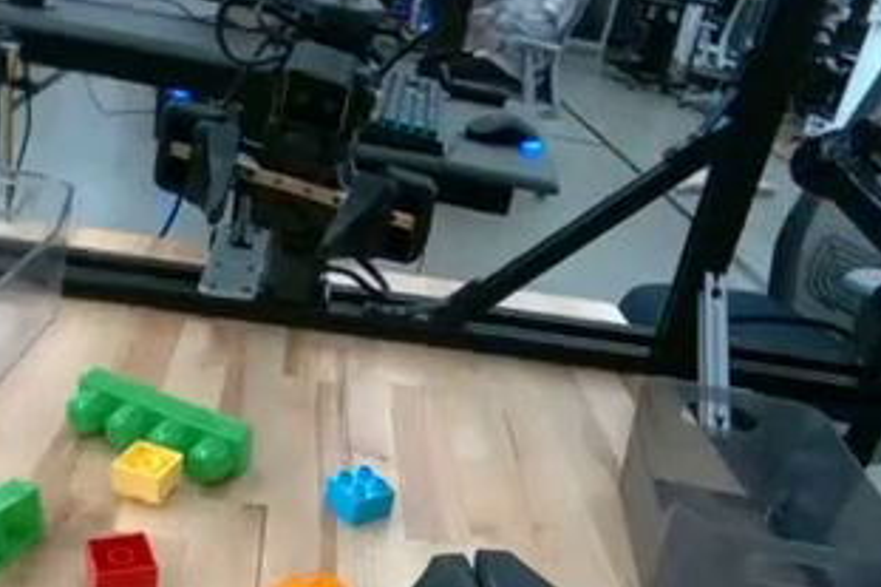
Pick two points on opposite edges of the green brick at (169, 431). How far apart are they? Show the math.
True span ≈ 12.6 cm
Endpoints: (77, 395), (248, 463)
Apparent span = √((248 − 77)² + (463 − 395)²) = 184 px
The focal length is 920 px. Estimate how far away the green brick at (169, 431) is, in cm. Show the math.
Distance from the camera = focal length × true span / apparent span = 920 × 12.6 / 184 = 63.0 cm
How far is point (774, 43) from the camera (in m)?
0.72
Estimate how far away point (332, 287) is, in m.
0.85
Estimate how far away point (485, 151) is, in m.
1.26
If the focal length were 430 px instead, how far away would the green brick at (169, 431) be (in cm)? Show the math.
Distance from the camera = focal length × true span / apparent span = 430 × 12.6 / 184 = 29.4 cm
